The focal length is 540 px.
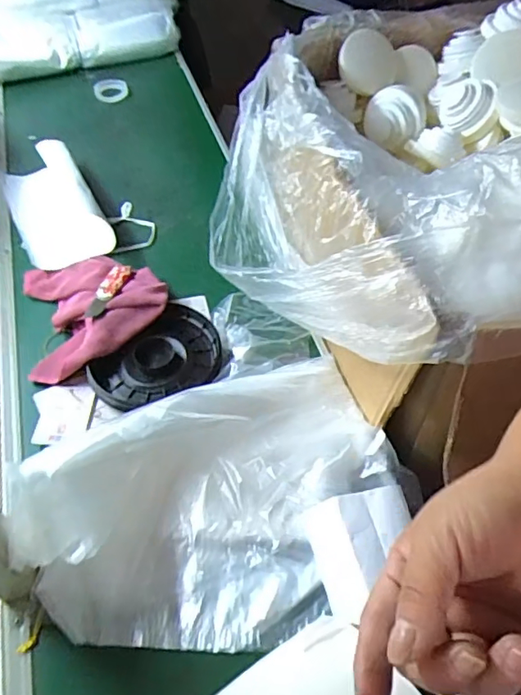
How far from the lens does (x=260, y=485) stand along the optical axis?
0.497 meters

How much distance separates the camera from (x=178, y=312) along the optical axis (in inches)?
24.68

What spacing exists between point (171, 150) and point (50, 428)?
1.621ft

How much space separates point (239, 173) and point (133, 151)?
0.690 ft

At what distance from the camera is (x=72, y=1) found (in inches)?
42.55

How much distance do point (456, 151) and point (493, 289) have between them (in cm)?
38.3

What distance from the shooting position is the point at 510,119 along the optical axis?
2.265 ft

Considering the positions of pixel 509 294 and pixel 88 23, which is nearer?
pixel 509 294

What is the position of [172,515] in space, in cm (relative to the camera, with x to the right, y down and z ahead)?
(-8.0, 15.3, 49.8)

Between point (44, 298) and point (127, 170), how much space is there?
0.261 meters

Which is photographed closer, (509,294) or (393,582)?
(393,582)

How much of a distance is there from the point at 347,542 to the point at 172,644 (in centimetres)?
16.1

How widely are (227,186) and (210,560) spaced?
46.0 cm

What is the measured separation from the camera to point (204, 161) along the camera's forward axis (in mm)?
849

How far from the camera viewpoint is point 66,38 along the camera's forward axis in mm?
1028

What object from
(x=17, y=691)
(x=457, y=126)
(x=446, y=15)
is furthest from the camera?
(x=446, y=15)

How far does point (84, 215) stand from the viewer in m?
0.679

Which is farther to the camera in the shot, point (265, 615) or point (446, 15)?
point (446, 15)

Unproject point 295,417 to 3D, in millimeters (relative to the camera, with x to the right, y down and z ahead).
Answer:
(34, 69, 534)

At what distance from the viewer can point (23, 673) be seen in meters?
0.420

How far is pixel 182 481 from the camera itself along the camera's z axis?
19.86 inches

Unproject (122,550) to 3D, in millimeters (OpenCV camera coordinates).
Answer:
(-120, 176, 473)

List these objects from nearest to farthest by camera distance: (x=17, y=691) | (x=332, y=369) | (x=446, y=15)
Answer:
(x=17, y=691), (x=332, y=369), (x=446, y=15)
